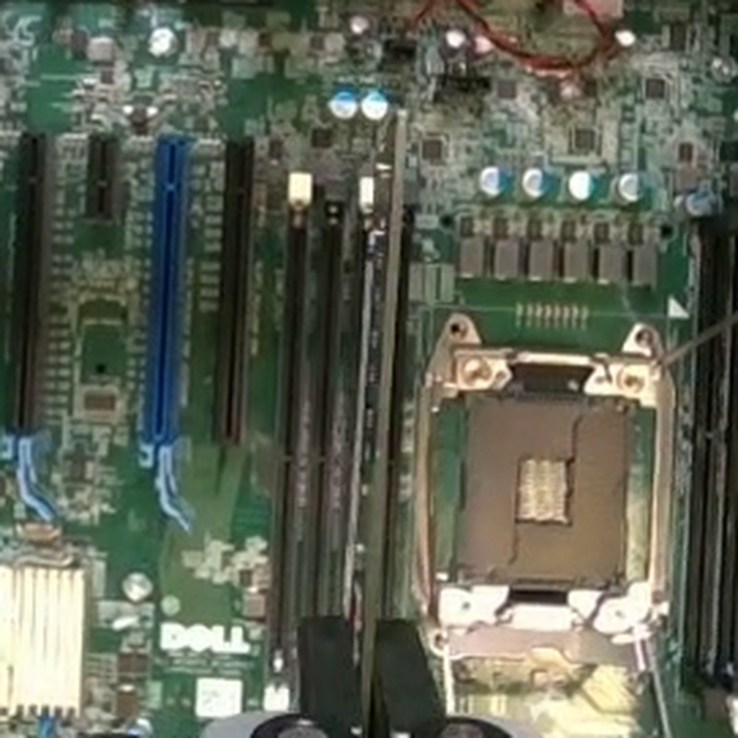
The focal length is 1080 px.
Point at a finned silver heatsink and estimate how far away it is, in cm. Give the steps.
Position in the image: (9, 641)
Edges: (10, 562), (10, 714)
Apparent size = 714 − 562 = 152 px
True size ≈ 4.5 cm
Depth = focal length × true size / apparent size = 1080 × 4.5 / 152 = 32.0 cm
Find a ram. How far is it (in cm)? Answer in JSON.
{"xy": [377, 374], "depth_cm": 32.3}
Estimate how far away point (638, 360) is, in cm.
32.1
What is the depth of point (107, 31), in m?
0.328
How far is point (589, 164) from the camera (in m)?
0.325
